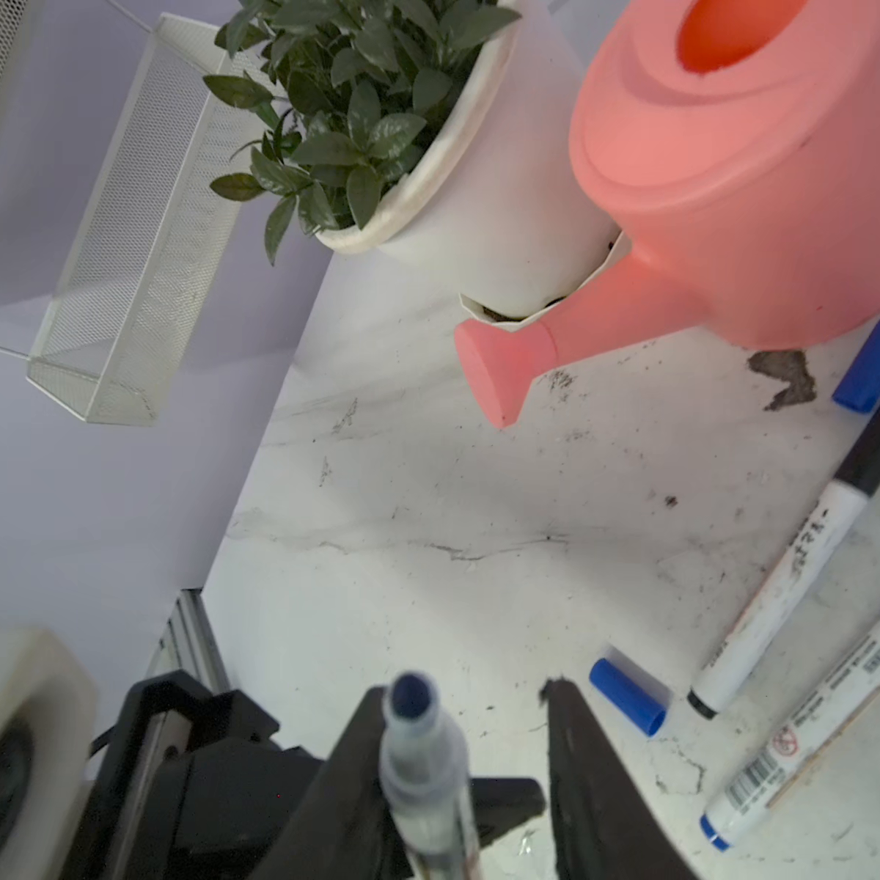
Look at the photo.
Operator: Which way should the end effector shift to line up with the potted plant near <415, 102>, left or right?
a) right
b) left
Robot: b)
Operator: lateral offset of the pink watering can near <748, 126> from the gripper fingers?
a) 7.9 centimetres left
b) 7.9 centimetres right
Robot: b)
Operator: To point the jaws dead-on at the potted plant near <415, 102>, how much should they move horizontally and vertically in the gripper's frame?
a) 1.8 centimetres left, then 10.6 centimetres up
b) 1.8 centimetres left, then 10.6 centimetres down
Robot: a)
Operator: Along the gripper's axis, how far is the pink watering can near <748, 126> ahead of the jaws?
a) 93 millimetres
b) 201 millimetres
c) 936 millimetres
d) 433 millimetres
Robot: a)
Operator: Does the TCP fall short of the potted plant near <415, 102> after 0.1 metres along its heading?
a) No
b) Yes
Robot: b)
